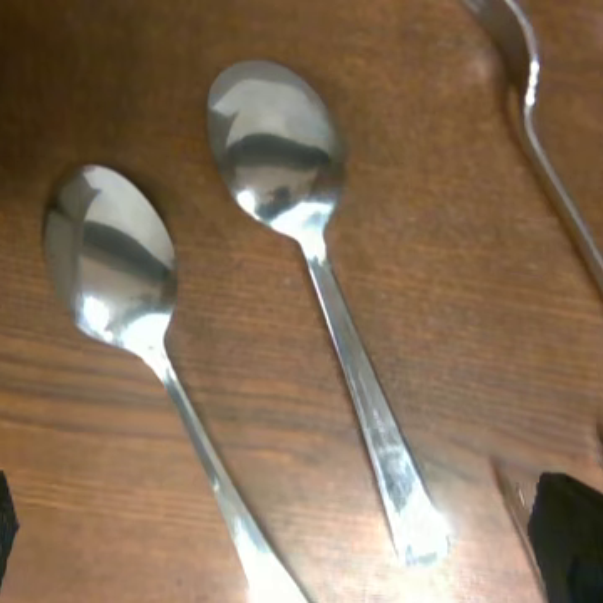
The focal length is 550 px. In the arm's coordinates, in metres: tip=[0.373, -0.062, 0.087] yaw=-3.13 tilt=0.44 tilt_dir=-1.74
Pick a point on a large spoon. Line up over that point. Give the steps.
Large spoon: at (113, 252)
Going straight down, the gripper lands at: (243, 401)
Offset right in the picture ≈ -0.045 m
Offset up in the picture ≈ 0.052 m
Picture right, in the arm's axes = (cos(yaw), sin(yaw)) = (cos(-3.13), sin(-3.13)) = (-1.000, -0.012)
Picture up, in the arm's axes = (-sin(yaw), cos(yaw)) = (0.012, -1.000)
Move = offset right × picture right + offset up × picture up = -0.045 × (-1.000, -0.012) + 0.052 × (0.012, -1.000) = (0.046, -0.051) m
New position = tip + move = (0.373, -0.062) + (0.046, -0.051) = (0.419, -0.113) m
Distance to move = √(0.046² + (-0.051)²) = 0.069 m
Already lined up (within 0.02 m)? 0.069 ≥ 0.02, so no
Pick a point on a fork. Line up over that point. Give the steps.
Fork: at (573, 218)
Going straight down, the gripper lands at: (243, 401)
Offset right in the picture ≈ 0.119 m
Offset up in the picture ≈ 0.066 m
Picture right, in the arm's axes = (cos(yaw), sin(yaw)) = (cos(-3.13), sin(-3.13)) = (-1.000, -0.012)
Picture up, in the arm's axes = (-sin(yaw), cos(yaw)) = (0.012, -1.000)
Move = offset right × picture right + offset up × picture up = 0.119 × (-1.000, -0.012) + 0.066 × (0.012, -1.000) = (-0.118, -0.067) m
New position = tip + move = (0.373, -0.062) + (-0.118, -0.067) = (0.255, -0.129) m
Distance to move = √((-0.118)² + (-0.067)²) = 0.136 m
Already lined up (within 0.02 m)? 0.136 ≥ 0.02, so no
